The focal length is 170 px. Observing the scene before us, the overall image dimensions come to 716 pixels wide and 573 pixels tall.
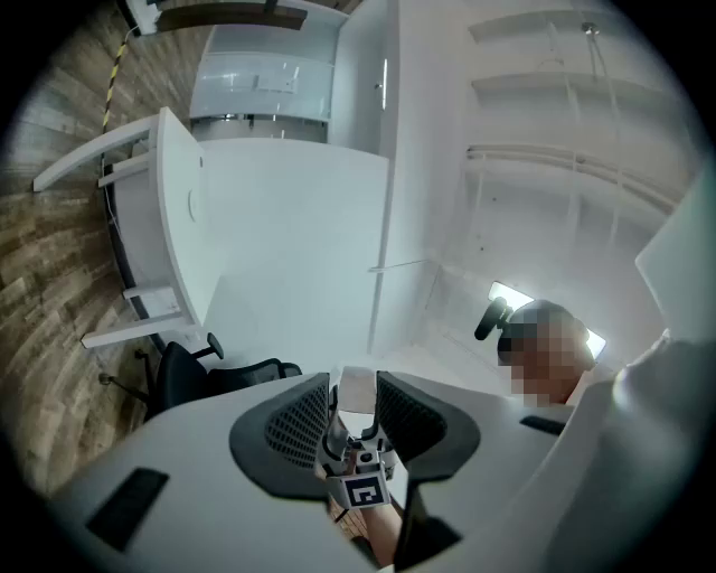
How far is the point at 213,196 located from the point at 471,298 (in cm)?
276.7

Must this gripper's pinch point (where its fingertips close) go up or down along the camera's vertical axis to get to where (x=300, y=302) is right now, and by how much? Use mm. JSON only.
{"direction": "down", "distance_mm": 90}

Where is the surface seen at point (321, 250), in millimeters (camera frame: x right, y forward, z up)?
(-290, 1341, 296)

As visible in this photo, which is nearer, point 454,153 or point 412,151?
point 412,151

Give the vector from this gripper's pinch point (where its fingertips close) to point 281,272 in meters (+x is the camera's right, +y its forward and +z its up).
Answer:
(-0.593, 1.124, 0.160)

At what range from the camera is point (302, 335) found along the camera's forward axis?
1.568 metres

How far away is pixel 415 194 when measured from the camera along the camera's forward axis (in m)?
1.533

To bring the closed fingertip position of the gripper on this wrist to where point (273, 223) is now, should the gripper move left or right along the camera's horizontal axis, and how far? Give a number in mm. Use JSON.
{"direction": "left", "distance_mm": 591}

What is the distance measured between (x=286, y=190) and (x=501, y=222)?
234.6 cm

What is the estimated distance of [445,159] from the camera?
5.055 ft

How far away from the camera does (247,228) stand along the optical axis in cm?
98.9

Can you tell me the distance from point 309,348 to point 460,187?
270.5cm

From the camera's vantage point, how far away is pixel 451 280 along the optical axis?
2155mm

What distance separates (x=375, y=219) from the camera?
1.487 m

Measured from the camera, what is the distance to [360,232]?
146.2 centimetres

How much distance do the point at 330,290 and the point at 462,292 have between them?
1.741 meters

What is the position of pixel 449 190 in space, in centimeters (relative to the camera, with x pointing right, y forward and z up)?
(112.7, 175.4, 117.3)

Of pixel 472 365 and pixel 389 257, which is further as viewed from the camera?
pixel 472 365

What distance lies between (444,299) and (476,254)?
0.761 metres

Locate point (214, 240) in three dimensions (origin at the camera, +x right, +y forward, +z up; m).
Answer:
(-0.939, 0.893, 0.305)

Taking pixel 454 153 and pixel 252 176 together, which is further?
pixel 454 153

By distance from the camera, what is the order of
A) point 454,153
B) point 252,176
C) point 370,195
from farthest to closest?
point 454,153 > point 370,195 > point 252,176

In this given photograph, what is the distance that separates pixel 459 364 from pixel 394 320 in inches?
48.32

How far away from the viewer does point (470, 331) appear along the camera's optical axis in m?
2.010

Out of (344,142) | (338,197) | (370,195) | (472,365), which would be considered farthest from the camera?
(344,142)

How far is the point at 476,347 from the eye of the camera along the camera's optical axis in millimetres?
1945

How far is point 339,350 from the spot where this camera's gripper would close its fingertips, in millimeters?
1970
